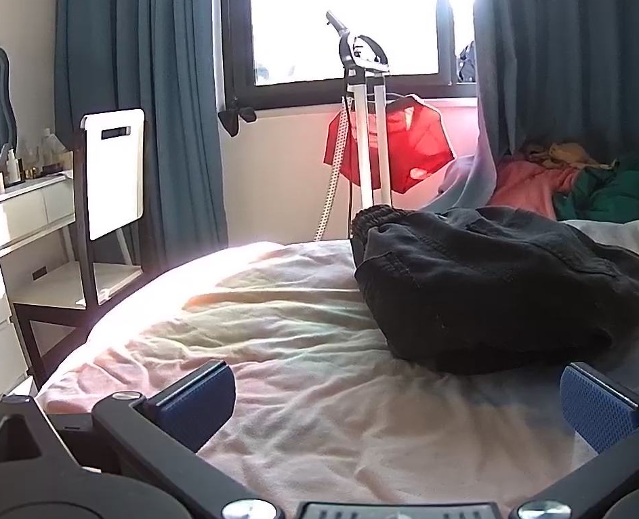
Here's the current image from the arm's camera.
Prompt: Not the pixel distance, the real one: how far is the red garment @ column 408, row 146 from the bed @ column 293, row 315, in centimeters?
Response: 106.8 centimeters

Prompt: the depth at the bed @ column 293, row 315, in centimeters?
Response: 65.4 centimeters

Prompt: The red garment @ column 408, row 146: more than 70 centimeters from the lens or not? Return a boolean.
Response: true

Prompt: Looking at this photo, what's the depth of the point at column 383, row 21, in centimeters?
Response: 192.5 centimeters

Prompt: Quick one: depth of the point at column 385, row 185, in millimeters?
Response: 1570 millimeters

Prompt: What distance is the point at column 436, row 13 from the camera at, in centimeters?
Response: 186.2 centimeters

